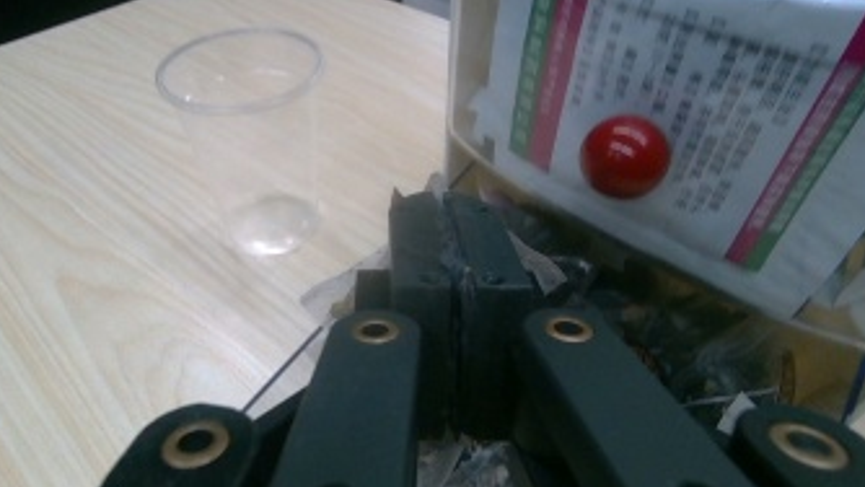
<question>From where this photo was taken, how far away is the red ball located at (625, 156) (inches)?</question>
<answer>4.4</answer>
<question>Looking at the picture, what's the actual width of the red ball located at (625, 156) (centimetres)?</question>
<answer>1.7</answer>
